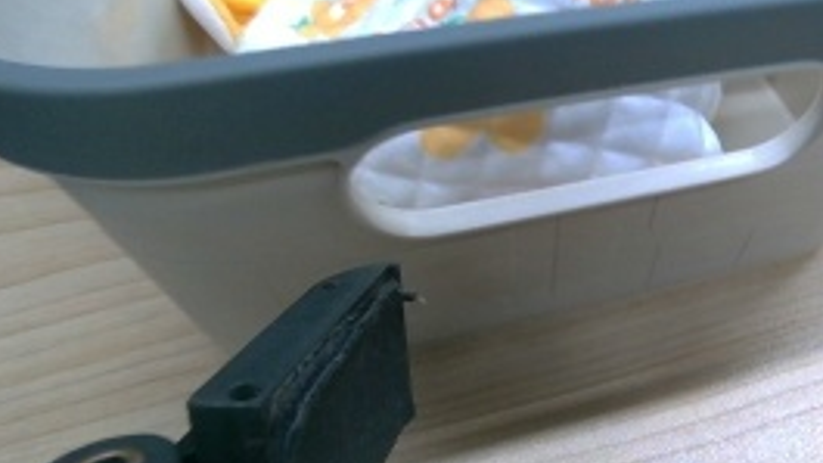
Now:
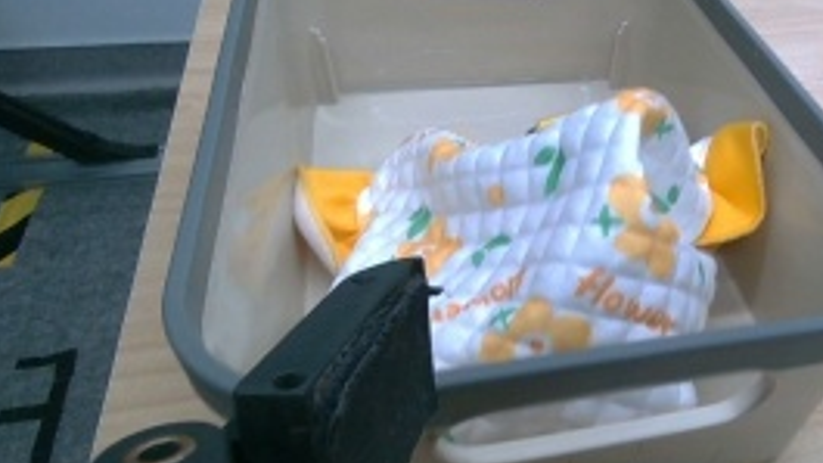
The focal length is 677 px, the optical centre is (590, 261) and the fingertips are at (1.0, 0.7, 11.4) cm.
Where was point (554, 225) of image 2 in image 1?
out of view
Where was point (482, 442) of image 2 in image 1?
[433, 205]
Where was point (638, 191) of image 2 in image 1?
out of view
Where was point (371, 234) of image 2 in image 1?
[277, 0]
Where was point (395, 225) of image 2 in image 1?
out of view
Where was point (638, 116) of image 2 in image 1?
out of view
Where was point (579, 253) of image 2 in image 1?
out of view
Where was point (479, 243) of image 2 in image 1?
out of view
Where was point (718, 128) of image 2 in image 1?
out of view
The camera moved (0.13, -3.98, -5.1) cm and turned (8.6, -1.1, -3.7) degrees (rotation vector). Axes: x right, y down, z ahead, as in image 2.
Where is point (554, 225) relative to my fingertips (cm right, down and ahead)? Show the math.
Match in image 1: out of view, so can't triangulate
Estimated depth ≈ 18.8 cm
Right of the camera = (x - centre x) × depth / focal length = (554 - 590) × 18.8 / 677 = -1.0 cm
Down from the camera = (y - centre y) × depth / focal length = (225 - 261) × 18.8 / 677 = -1.0 cm
From the fingertips = (right, down, depth) - fingertips = (-1.0, -1.0, 18.8) - (1.0, 0.7, 11.4) = (-2.0, -1.7, 7.4) cm
Between the fingers? no
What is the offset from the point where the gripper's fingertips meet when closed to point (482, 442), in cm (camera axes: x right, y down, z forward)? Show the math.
Match in image 1: (433, 205)
Lens distortion: small
Without the rotation = (433, 205) rotated by (-8.6, 1.1, 3.7) degrees = (448, 297)
Parallax in y = 297 - 442 = -145 px
Pixels from centre = 297 - 261 = 36 px
Depth = (focal length × move down - pixels from centre × move ahead) / parallax = (677 × (-3.98) - 36 × (-5.1)) / (-145) = (-2694.46 - (-183.6)) / (-145) = -2510.86 / (-145) = 17.3 cm
Right of the camera = (x - centre x) × depth / focal length = (482 - 590) × 17.3 / 677 = -2.8 cm
Down from the camera = (y - centre y) × depth / focal length = (442 - 261) × 17.3 / 677 = 4.6 cm
From the fingertips = (right, down, depth) - fingertips = (-2.8, 4.6, 17.3) - (1.0, 0.7, 11.4) = (-3.8, 3.9, 5.9) cm
Between the fingers? no
